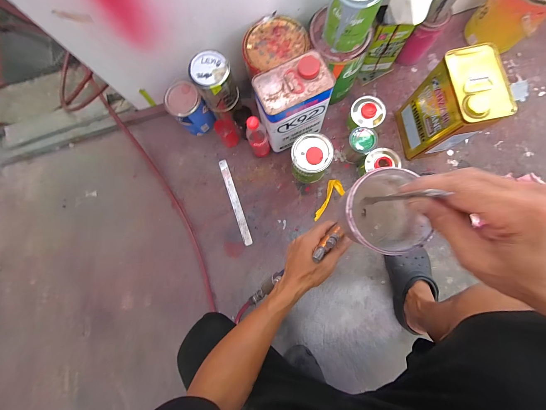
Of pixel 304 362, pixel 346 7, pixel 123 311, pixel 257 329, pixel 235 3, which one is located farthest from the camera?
pixel 123 311

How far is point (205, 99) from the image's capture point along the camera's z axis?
639 millimetres

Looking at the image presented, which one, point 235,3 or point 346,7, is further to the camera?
point 235,3

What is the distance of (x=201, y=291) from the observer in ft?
2.37

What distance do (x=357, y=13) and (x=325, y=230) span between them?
0.46 m

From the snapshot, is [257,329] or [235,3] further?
[235,3]

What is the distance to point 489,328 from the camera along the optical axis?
0.25m

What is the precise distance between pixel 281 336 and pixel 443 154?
750 millimetres

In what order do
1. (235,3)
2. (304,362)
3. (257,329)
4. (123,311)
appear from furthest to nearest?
1. (123,311)
2. (304,362)
3. (235,3)
4. (257,329)

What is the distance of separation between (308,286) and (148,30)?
27.12 inches

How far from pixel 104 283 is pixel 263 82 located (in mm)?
826

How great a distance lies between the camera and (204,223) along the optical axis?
73.8 cm

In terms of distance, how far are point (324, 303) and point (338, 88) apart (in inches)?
25.57

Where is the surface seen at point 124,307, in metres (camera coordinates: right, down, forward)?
(-0.483, 0.333, 0.752)

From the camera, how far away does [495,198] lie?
165mm

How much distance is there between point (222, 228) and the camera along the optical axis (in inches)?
28.75

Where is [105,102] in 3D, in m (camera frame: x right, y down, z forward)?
(-0.578, -0.353, 0.795)

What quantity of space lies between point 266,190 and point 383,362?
0.60m

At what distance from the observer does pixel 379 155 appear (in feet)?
2.25

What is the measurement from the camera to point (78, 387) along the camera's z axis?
0.75 meters

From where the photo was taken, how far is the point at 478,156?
708 millimetres

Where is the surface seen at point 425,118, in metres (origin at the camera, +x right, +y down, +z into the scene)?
(0.394, -0.222, 0.596)

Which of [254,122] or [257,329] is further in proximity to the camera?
[254,122]
